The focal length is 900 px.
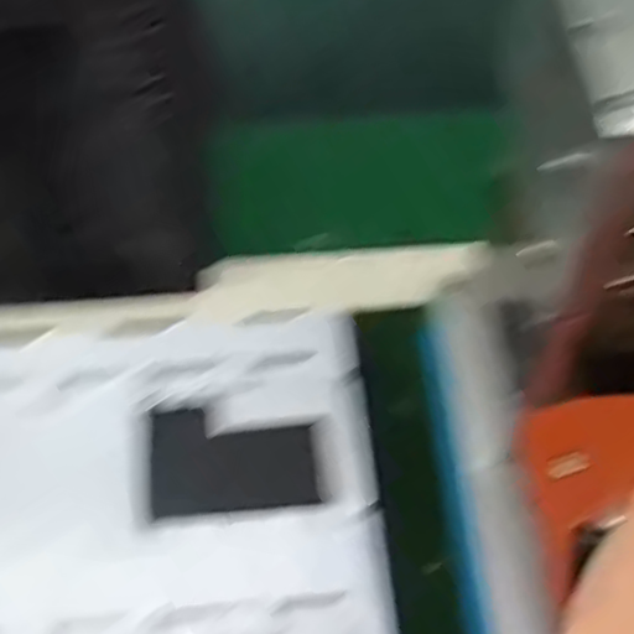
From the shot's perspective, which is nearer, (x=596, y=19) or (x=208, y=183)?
(x=596, y=19)

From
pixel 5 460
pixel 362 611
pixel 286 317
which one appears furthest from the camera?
pixel 286 317

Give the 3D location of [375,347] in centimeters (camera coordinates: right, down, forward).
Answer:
(3.2, 1.7, 48.6)

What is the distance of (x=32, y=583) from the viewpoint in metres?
0.396

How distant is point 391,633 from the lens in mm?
382

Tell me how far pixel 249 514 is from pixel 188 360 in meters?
0.090

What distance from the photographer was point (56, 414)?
44.3 centimetres

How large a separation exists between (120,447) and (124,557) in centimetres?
5.6

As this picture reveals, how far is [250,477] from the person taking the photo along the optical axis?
1.411ft

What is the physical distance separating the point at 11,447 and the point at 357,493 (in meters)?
0.168

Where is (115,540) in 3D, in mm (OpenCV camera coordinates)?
(-93, 104, 410)

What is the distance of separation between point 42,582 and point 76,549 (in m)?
0.020

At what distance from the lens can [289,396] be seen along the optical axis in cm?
45.0

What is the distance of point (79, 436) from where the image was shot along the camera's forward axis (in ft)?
1.434

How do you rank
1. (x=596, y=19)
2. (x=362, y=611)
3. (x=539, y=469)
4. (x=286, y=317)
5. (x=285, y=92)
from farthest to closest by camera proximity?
(x=285, y=92) → (x=286, y=317) → (x=362, y=611) → (x=539, y=469) → (x=596, y=19)

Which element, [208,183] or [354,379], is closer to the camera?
[354,379]

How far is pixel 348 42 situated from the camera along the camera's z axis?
1.938 feet

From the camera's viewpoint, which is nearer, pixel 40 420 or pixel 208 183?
pixel 40 420

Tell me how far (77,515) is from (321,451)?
11.9cm

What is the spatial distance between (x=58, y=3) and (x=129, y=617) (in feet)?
0.874

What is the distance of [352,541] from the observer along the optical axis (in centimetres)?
40.4

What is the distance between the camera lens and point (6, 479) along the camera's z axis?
1.388ft

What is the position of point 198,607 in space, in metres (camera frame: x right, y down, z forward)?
(-0.053, 0.129, 0.391)
